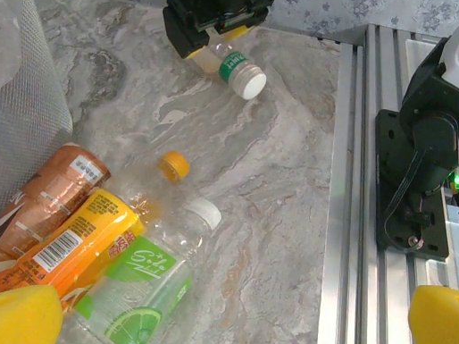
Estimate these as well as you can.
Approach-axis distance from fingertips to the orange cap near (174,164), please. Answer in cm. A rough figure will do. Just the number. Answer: 24
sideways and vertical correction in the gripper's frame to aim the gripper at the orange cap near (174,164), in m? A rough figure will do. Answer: 0.06 to the left, then 0.07 down
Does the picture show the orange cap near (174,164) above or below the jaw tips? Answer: above
